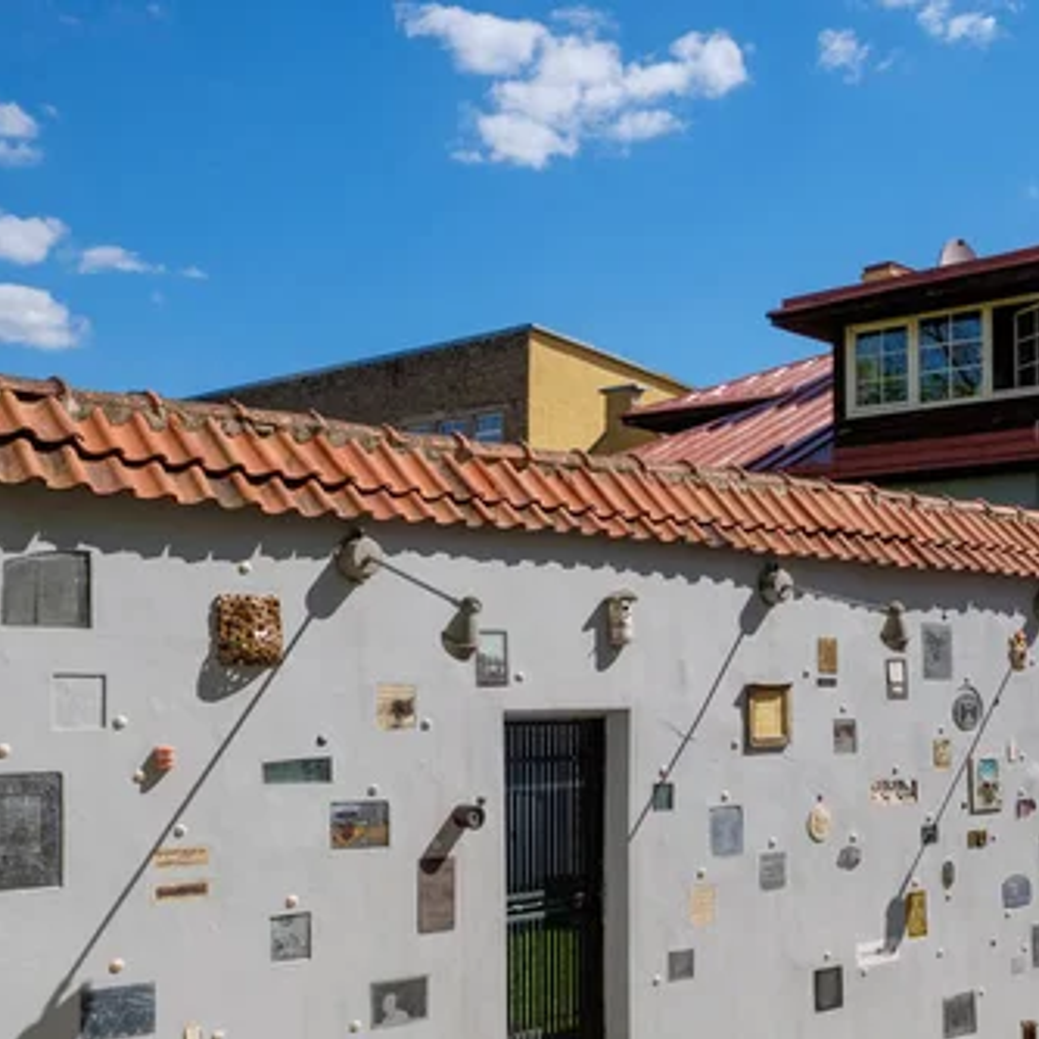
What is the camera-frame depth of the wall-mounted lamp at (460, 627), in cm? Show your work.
Edge pixels: (466, 596), (458, 659)
Physical span across the view: about 29.3 cm
Apparent span = sqrt((466 - 458)^2 + (659 - 596)^2) = 64 px
Focal length: about 1500 px
Distance = focal length * physical span / apparent span = 1500 * 29.3 / 64 = 686.7 cm
